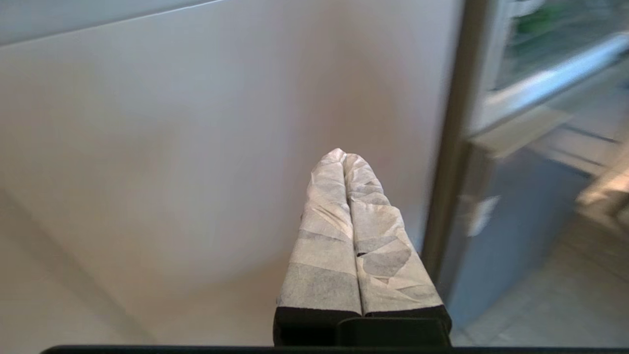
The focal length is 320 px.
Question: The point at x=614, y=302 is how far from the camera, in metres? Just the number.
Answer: 1.041

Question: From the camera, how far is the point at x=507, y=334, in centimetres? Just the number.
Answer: 100.6

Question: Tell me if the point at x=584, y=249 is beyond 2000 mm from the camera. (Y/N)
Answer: N

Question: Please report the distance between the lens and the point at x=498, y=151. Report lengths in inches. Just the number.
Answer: 20.3

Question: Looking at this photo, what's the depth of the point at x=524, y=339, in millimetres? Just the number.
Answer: 988

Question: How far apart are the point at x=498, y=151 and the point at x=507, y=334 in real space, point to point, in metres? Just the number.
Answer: 0.795

